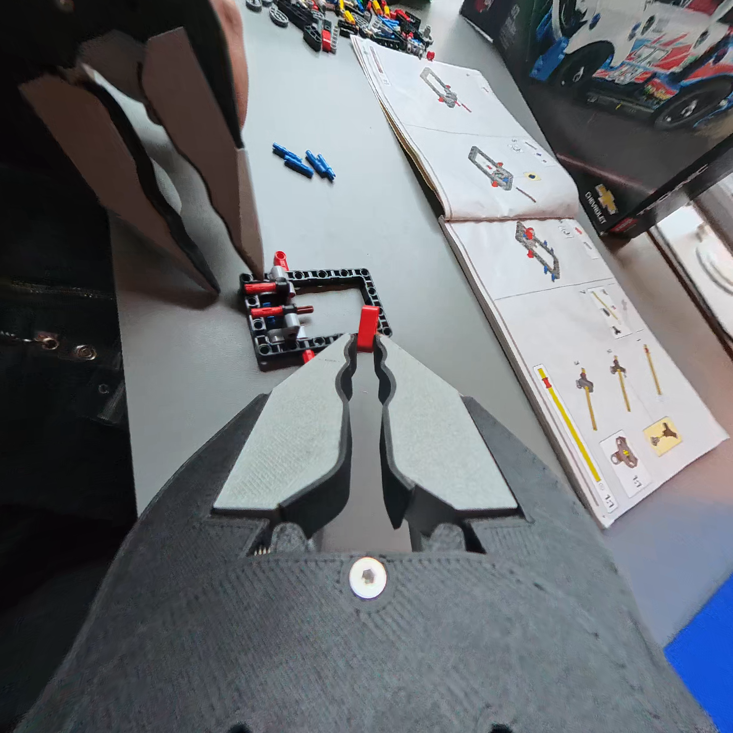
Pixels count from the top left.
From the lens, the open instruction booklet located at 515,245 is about 293 millimeters away.
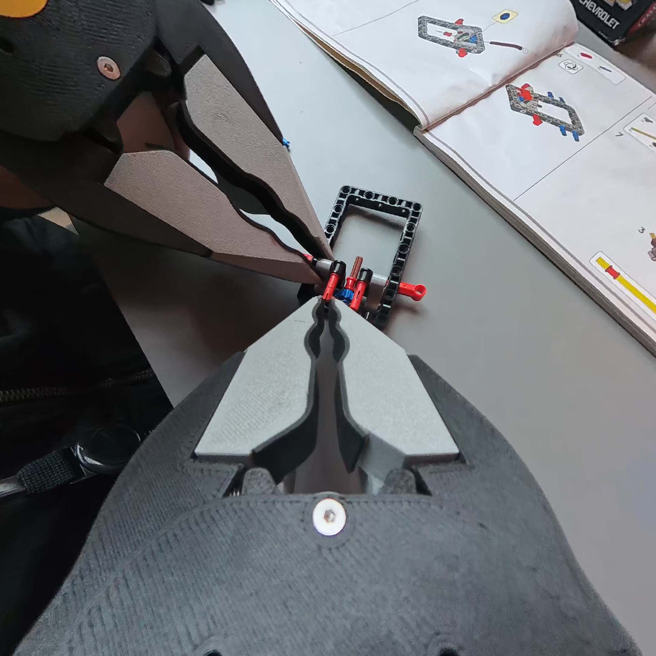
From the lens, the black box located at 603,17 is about 251 millimeters away.
